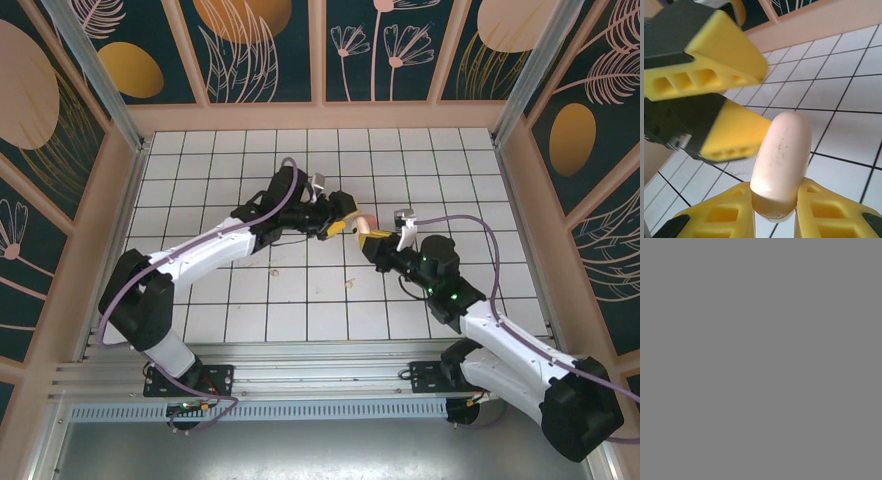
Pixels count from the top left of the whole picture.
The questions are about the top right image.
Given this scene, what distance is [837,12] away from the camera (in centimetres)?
53.4

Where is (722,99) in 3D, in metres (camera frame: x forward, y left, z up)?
(0.175, 0.036, 0.017)

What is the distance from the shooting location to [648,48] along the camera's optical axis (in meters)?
0.09

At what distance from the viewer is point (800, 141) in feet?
0.28

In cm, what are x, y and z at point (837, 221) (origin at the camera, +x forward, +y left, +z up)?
(5.7, -2.2, -3.0)

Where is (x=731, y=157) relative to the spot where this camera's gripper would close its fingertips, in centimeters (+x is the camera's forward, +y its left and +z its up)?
(6.4, 3.0, 0.5)

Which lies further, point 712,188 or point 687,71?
point 712,188

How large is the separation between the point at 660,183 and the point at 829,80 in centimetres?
55.8

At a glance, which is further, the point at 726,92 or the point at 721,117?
the point at 726,92

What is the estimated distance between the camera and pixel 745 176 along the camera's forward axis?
0.40 meters

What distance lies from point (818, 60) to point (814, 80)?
0.280 ft

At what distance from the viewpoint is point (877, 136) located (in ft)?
0.97

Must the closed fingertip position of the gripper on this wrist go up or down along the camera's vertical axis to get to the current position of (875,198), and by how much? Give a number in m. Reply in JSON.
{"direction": "down", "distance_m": 0.066}

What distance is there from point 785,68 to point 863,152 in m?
0.41

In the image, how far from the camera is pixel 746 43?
0.10m

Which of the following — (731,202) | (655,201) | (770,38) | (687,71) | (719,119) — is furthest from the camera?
(770,38)

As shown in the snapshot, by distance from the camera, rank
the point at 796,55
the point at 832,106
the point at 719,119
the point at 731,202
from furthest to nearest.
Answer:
1. the point at 796,55
2. the point at 832,106
3. the point at 719,119
4. the point at 731,202

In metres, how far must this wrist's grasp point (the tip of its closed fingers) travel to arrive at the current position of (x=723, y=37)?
0.08

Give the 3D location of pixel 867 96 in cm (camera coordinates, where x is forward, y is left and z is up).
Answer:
(36.0, -19.6, 4.2)

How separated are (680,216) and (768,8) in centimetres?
71.4

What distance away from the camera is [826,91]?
0.44 meters

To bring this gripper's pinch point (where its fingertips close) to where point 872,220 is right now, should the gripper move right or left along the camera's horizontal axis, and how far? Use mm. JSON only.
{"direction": "right", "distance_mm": 27}

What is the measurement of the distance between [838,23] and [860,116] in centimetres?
35.1

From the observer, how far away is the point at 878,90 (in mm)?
354

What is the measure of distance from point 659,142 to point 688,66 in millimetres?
83

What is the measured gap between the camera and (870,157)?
0.28m

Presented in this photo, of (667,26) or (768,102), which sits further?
(768,102)
